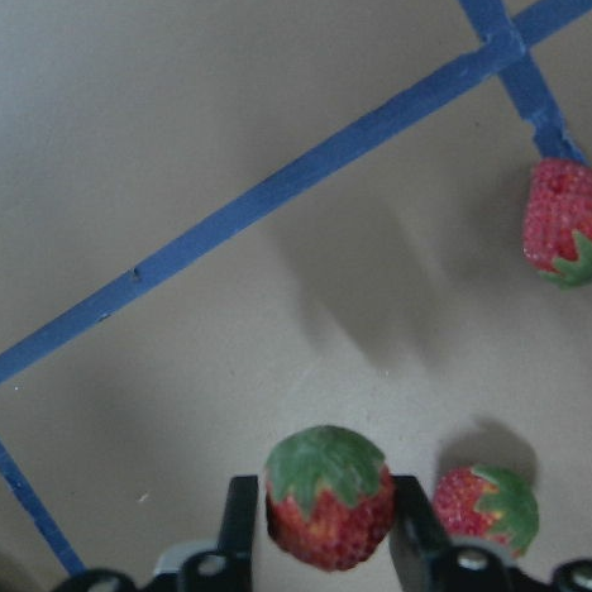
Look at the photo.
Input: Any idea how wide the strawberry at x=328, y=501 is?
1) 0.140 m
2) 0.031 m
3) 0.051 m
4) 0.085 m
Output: 2
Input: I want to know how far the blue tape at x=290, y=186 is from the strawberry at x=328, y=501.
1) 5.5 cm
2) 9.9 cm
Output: 2
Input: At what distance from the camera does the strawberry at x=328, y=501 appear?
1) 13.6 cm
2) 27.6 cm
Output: 1
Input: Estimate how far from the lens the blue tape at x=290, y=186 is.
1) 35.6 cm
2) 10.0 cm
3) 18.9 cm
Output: 3
